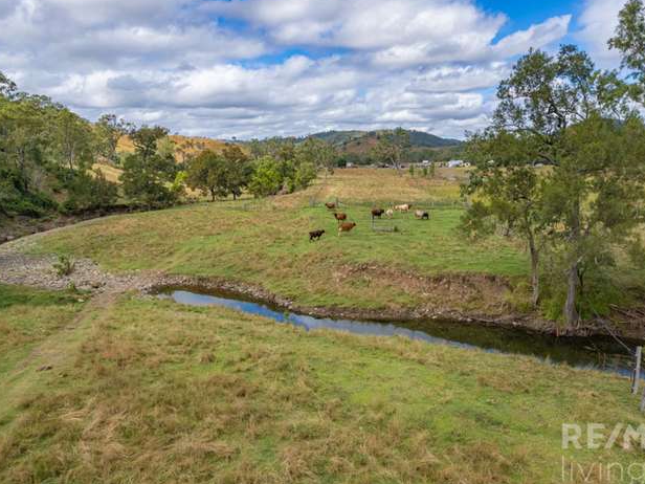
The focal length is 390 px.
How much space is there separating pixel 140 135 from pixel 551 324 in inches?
3126

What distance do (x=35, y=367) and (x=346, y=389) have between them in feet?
30.2

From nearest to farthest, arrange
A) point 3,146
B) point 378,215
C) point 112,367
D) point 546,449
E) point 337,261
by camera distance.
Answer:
point 546,449, point 112,367, point 337,261, point 378,215, point 3,146

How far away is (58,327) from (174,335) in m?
5.34

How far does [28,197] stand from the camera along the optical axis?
53565 millimetres

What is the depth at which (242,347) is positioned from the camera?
13911 millimetres

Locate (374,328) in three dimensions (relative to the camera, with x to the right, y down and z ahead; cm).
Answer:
(282, 468, 2096)

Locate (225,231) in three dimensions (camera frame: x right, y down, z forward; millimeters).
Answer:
(-9860, -1113, 40181)

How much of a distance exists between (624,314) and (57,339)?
989 inches

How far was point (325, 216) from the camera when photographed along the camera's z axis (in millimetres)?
42509

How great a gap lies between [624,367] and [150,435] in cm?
1751

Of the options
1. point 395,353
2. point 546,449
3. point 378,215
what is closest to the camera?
point 546,449

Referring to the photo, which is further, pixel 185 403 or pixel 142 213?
pixel 142 213

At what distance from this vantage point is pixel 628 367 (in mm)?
15447

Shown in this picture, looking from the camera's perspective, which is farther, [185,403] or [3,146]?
[3,146]

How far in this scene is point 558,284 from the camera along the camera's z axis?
19.4 metres

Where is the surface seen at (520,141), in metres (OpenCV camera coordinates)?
(9.51, -4.78, 18.44)

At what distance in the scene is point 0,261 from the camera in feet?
107

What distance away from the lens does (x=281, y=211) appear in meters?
50.9

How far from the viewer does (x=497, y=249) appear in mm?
27916

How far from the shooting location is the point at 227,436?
28.3 ft

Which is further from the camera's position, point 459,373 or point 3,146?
point 3,146

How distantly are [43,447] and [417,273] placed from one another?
66.5 feet
